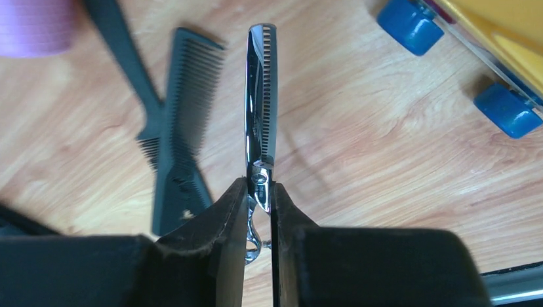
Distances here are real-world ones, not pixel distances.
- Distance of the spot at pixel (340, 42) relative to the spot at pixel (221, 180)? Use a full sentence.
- From the spot at pixel (221, 180) to the spot at pixel (340, 42) it is 122mm.
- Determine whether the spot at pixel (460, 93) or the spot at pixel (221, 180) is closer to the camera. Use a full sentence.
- When the spot at pixel (460, 93) and the spot at pixel (221, 180) are compared by distance to the camera, the closer is the spot at pixel (460, 93).
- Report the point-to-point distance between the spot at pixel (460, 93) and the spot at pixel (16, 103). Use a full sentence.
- Measured in 3D, the distance from the spot at pixel (460, 93) to the spot at pixel (16, 103) is 284mm.
